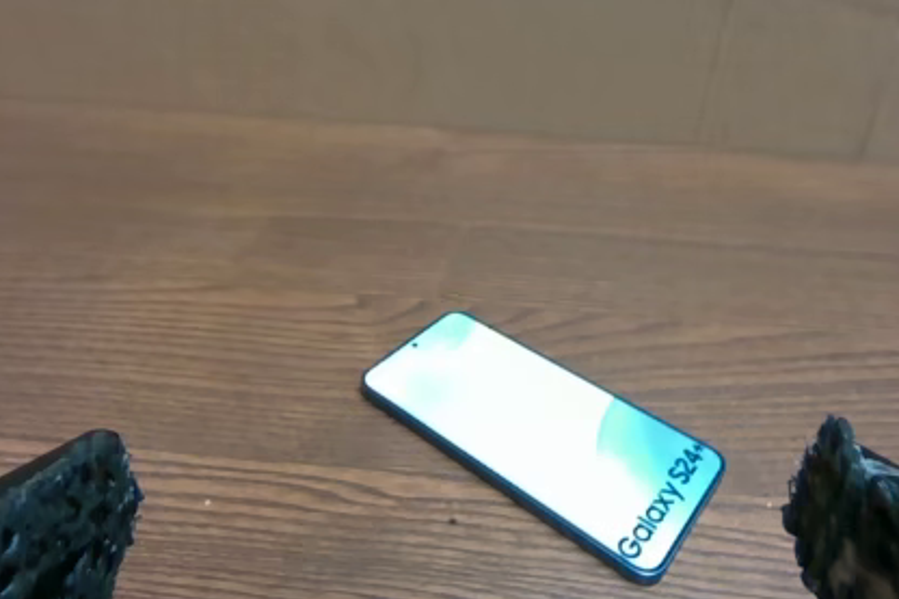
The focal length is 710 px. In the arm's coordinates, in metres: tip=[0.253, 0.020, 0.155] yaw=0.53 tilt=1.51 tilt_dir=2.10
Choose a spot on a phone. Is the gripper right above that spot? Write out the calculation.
Phone: at (543, 440)
Where the gripper would land: below the image
Gap right in the image ≈ 0.040 m
Gap up in the image ≈ 0.151 m
Image right, in the arm's axes = (cos(yaw), sin(yaw)) = (cos(0.53), sin(0.53)) = (0.863, 0.506)
Image up, in the arm's axes = (-sin(yaw), cos(yaw)) = (-0.506, 0.863)
Move = gap right × image right + gap up × image up = 0.040 × (0.863, 0.506) + 0.151 × (-0.506, 0.863) = (-0.042, 0.151) m
Target = tip + move = (0.253, 0.020) + (-0.042, 0.151) = (0.211, 0.171) m
Length of the move = √((-0.042)² + 0.151²) = 0.157 m
Lined up (within 0.02 m)? 0.157 ≥ 0.02, so no
